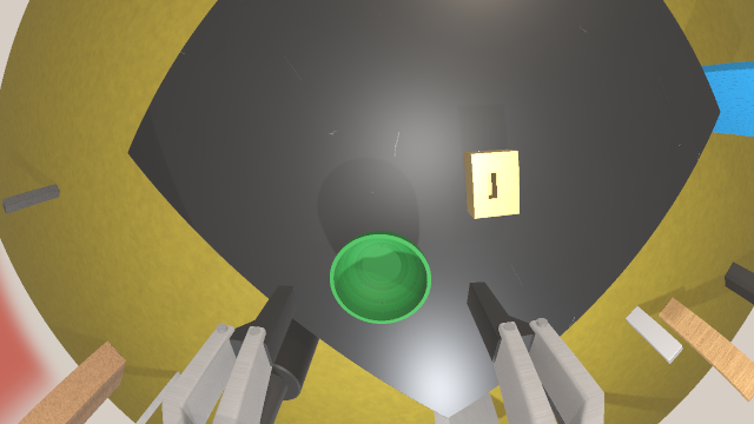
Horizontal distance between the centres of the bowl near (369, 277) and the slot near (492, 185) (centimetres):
15 centimetres
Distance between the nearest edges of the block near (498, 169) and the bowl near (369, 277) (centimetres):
6 centimetres
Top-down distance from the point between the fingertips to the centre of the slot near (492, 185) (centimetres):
11 centimetres
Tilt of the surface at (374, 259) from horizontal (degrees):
0 deg
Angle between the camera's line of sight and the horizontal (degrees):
75 deg
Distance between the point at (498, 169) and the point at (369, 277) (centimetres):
19 centimetres
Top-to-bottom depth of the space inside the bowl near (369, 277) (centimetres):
4 centimetres
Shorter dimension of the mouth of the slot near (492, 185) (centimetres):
1 centimetre
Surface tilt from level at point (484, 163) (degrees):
0 deg
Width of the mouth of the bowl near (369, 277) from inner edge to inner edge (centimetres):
10 centimetres
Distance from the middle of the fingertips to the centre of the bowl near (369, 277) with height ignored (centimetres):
7 centimetres
